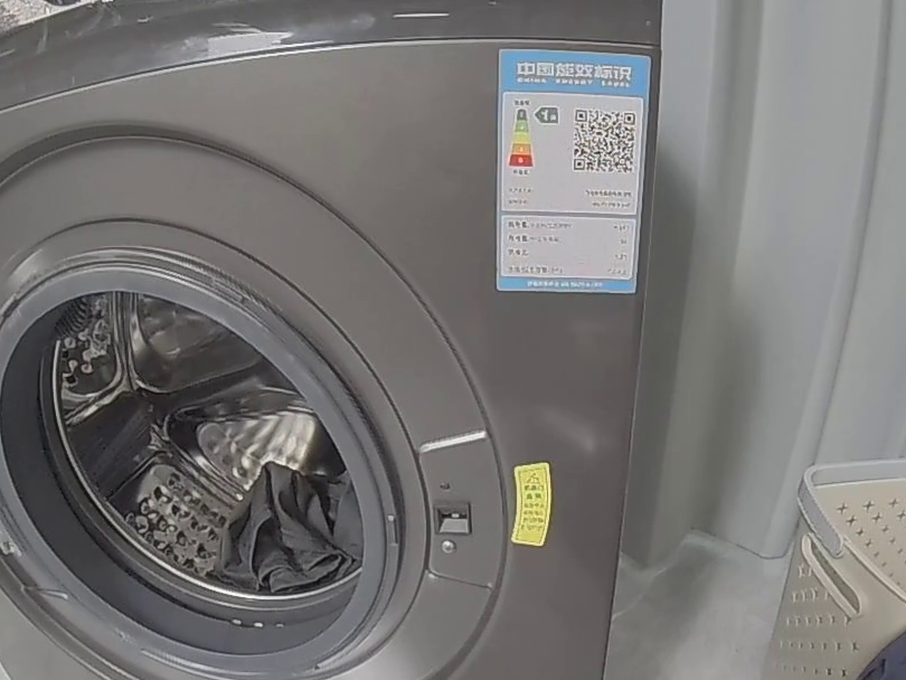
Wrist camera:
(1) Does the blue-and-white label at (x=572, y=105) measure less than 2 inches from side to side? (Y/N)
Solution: N
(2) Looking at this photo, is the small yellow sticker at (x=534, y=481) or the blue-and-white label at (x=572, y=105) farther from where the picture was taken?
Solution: the small yellow sticker
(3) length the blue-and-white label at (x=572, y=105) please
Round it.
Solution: 4 inches
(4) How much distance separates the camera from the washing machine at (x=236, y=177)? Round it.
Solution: 10 inches
